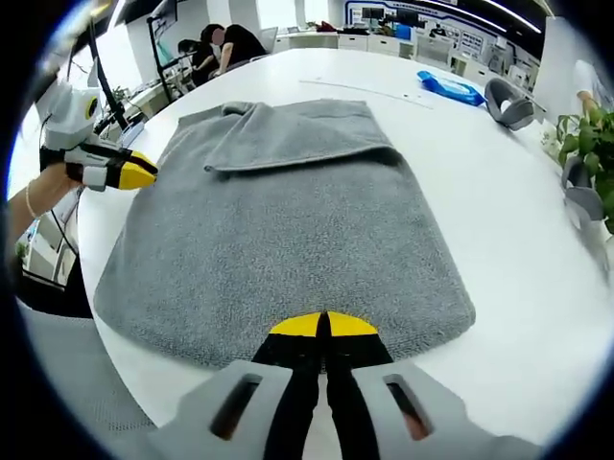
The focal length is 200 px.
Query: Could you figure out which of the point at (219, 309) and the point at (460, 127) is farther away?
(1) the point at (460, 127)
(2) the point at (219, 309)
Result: 1
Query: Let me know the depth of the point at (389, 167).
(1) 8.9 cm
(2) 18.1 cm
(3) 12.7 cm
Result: 2
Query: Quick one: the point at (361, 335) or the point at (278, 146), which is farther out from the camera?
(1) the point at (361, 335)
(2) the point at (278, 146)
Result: 2
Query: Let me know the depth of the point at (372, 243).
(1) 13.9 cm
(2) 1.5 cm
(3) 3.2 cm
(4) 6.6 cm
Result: 1
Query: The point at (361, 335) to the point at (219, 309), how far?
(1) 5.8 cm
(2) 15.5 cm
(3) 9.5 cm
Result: 3
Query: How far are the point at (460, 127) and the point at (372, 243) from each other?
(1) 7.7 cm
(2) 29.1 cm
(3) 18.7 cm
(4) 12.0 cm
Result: 2
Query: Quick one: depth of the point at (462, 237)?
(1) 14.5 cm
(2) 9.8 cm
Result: 1
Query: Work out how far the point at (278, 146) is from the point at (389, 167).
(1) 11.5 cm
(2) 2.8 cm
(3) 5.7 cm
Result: 1
